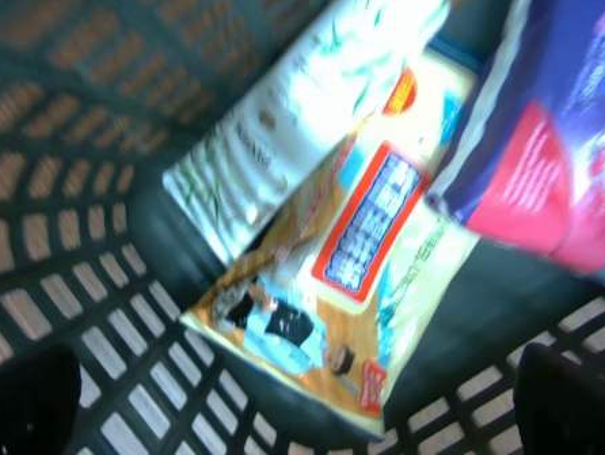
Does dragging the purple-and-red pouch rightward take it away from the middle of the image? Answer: Yes
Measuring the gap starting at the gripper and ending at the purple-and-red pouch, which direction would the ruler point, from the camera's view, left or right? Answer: Right
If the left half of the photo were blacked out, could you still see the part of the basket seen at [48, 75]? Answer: No
